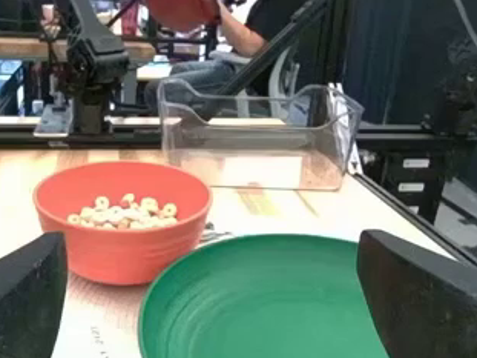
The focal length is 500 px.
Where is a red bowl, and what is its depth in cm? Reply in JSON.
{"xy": [121, 257], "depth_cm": 36.7}
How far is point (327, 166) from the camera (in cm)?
66.2
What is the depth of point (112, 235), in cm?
35.5
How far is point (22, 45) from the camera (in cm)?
178.5
